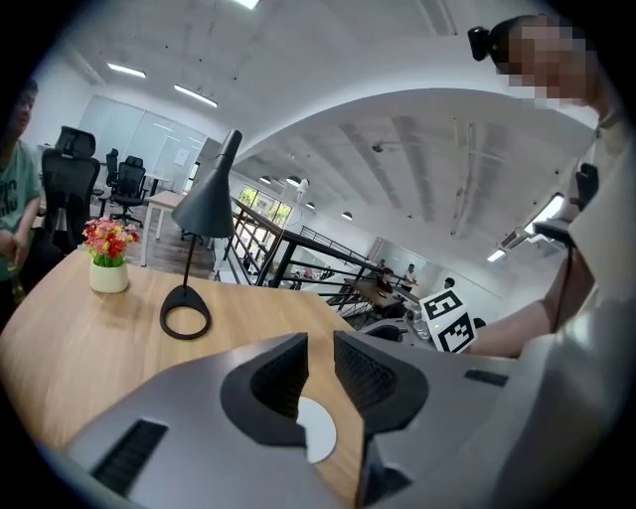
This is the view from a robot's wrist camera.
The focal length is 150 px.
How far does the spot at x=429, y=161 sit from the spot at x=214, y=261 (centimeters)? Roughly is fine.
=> Straight line: 443 cm.
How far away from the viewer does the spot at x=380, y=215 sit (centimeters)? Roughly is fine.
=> That's 593 cm.
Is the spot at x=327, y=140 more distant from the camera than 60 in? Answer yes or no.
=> yes
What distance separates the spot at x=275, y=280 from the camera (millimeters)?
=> I'd say 1278 mm.
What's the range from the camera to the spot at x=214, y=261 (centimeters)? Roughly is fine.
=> It's about 205 cm away.
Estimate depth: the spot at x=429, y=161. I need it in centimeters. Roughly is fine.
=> Close to 239 cm.
